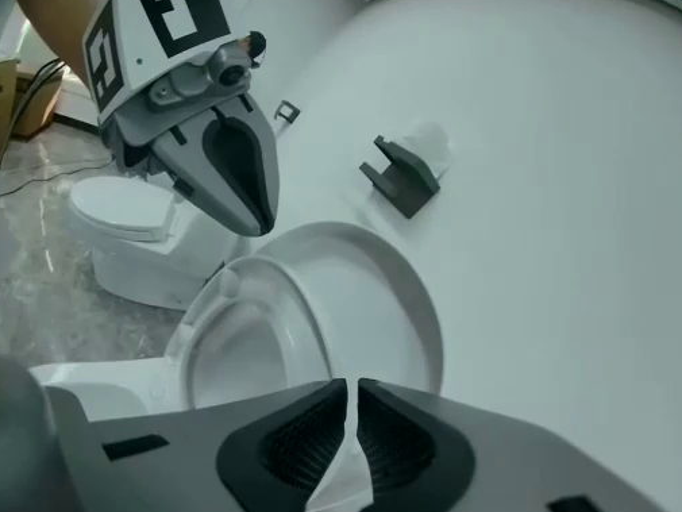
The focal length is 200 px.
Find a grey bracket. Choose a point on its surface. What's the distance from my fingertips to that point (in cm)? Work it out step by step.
Where the fingertips would meet: at (342, 371), depth ≈ 10.7 cm
Grey bracket: at (405, 183), depth ≈ 44.9 cm
Forward = object depth − fingertip depth = 44.9 − 10.7 = 34.2 cm
Right of the fingertips ≈ 12.7 cm
Down from the fingertips ≈ -27.3 cm
Total distance = √(forward² + right² + down²) = √(34.2² + 12.7² + (-27.3)²) = 45.6 cm
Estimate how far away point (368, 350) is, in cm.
23.3
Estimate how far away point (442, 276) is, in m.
0.380
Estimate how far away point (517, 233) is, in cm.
30.4
